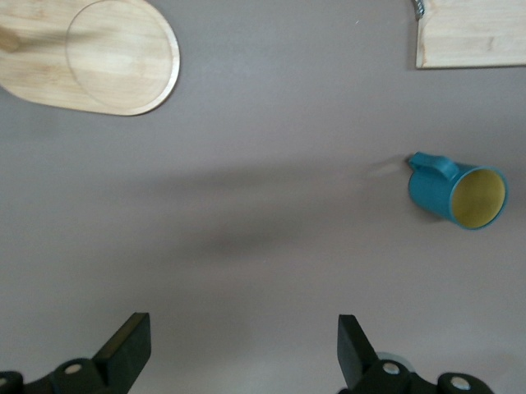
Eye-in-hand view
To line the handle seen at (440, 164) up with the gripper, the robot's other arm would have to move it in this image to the left.
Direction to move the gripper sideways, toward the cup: right.
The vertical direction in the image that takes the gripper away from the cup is down.
